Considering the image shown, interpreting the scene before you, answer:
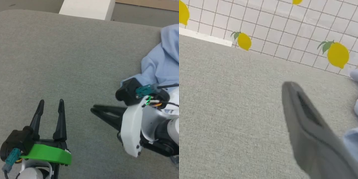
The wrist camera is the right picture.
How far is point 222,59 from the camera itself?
1.300 feet

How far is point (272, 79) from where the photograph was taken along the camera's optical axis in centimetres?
39.0

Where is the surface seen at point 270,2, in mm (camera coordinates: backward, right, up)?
(-885, 5, 291)

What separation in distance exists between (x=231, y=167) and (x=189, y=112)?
74mm

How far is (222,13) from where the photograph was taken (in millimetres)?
904

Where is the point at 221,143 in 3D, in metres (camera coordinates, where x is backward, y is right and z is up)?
(-0.253, -0.045, -0.051)

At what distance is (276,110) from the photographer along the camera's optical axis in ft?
1.066

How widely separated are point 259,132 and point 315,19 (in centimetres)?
71.8

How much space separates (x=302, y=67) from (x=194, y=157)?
0.918 ft

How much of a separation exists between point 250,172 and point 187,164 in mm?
55

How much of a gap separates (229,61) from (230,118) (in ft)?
0.438

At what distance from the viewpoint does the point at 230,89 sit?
328mm

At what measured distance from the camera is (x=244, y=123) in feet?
0.938

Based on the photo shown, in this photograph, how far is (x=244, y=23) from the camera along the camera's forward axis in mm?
925

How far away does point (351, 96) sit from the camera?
1.370ft

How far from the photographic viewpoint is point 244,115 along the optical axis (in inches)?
11.66

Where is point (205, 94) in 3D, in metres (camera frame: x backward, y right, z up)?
(-0.304, -0.073, -0.006)
